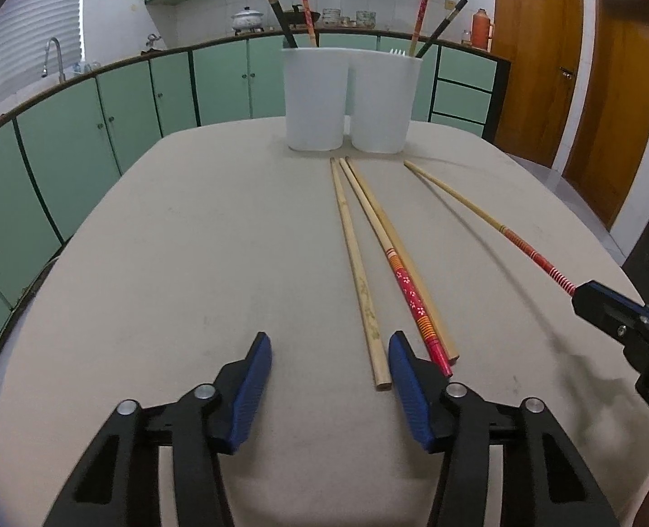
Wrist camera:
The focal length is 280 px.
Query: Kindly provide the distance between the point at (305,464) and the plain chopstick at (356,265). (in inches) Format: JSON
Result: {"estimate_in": 4.4}
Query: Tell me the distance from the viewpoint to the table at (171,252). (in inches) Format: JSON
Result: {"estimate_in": 6.9}
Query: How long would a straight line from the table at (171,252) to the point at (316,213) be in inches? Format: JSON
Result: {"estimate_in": 4.4}
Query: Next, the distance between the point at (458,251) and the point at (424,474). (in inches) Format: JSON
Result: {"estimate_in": 5.7}
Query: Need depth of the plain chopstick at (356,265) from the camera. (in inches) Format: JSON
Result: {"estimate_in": 6.4}
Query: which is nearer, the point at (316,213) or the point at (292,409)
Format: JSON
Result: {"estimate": "point at (292,409)"}
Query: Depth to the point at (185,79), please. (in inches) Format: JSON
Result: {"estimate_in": 57.4}
